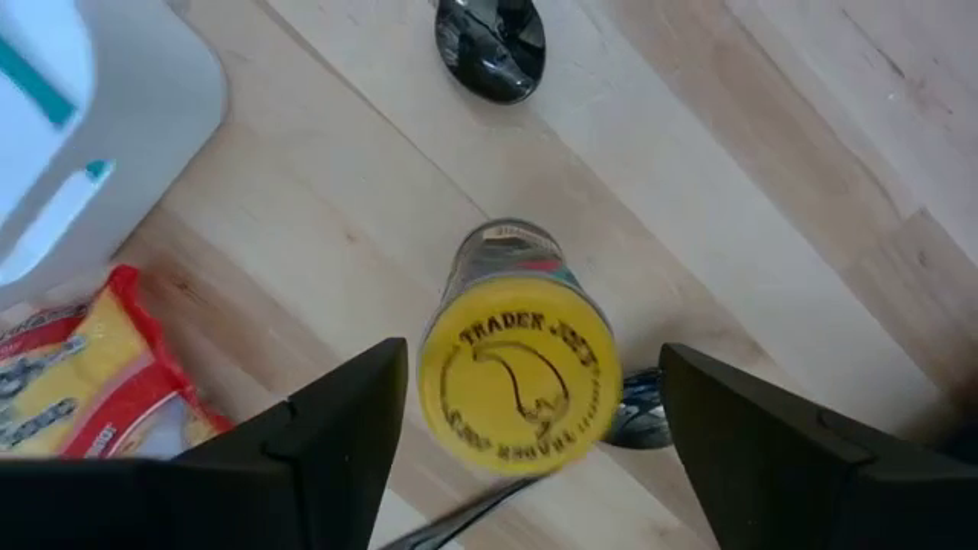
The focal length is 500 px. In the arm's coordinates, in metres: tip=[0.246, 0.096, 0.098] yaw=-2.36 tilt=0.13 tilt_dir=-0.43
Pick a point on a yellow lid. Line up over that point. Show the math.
Yellow lid: pixel (521, 368)
Spot straight below the gripper: (536, 354)
Gap right in the picture ≈ -0.003 m
Gap up in the picture ≈ -0.003 m
Picture right, in the arm's axes = (cos(yaw), sin(yaw)) = (cos(-2.36), sin(-2.36)) = (-0.710, -0.704)
Picture up, in the arm's axes = (-sin(yaw), cos(yaw)) = (0.704, -0.710)
Move = gap right × picture right + gap up × picture up = -0.003 × (-0.710, -0.704) + (-0.003) × (0.704, -0.710) = (0.000, 0.004) m
Goal = tip + move = (0.246, 0.096) + (0.000, 0.004) = (0.246, 0.100) m
Length of the move = √(0.000² + 0.004²) = 0.004 m
Lined up before the move (within 0.02 m)? 0.004 < 0.02, so yes
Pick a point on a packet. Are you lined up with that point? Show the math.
Packet: pixel (100, 402)
Spot straight below the gripper: (536, 354)
Gap right in the picture ≈ -0.174 m
Gap up in the picture ≈ -0.055 m
Picture right, in the arm's axes = (cos(yaw), sin(yaw)) = (cos(-2.36), sin(-2.36)) = (-0.710, -0.704)
Picture up, in the arm's axes = (-sin(yaw), cos(yaw)) = (0.704, -0.710)
Move = gap right × picture right + gap up × picture up = -0.174 × (-0.710, -0.704) + (-0.055) × (0.704, -0.710) = (0.085, 0.162) m
Goal = tip + move = (0.246, 0.096) + (0.085, 0.162) = (0.331, 0.258) m
Length of the move = √(0.085² + 0.162²) = 0.183 m
Lined up (within 0.02 m)? 0.183 ≥ 0.02, so no
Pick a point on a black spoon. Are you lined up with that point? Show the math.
Black spoon: pixel (491, 40)
Spot straight below the gripper: (536, 354)
Gap right in the picture ≈ -0.013 m
Gap up in the picture ≈ 0.083 m
Picture right, in the arm's axes = (cos(yaw), sin(yaw)) = (cos(-2.36), sin(-2.36)) = (-0.710, -0.704)
Picture up, in the arm's axes = (-sin(yaw), cos(yaw)) = (0.704, -0.710)
Move = gap right × picture right + gap up × picture up = -0.013 × (-0.710, -0.704) + 0.083 × (0.704, -0.710) = (0.068, -0.050) m
Goal = tip + move = (0.246, 0.096) + (0.068, -0.050) = (0.314, 0.046) m
Length of the move = √(0.068² + (-0.050)²) = 0.084 m
Lined up (within 0.02 m)? 0.084 ≥ 0.02, so no
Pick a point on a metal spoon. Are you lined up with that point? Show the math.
Metal spoon: pixel (639, 428)
Spot straight below the gripper: (536, 354)
Gap right in the picture ≈ 0.053 m
Gap up in the picture ≈ -0.075 m
Picture right, in the arm's axes = (cos(yaw), sin(yaw)) = (cos(-2.36), sin(-2.36)) = (-0.710, -0.704)
Picture up, in the arm's axes = (-sin(yaw), cos(yaw)) = (0.704, -0.710)
Move = gap right × picture right + gap up × picture up = 0.053 × (-0.710, -0.704) + (-0.075) × (0.704, -0.710) = (-0.090, 0.016) m
Goal = tip + move = (0.246, 0.096) + (-0.090, 0.016) = (0.156, 0.112) m
Length of the move = √((-0.090)² + 0.016²) = 0.091 m
Lined up (within 0.02 m)? 0.091 ≥ 0.02, so no
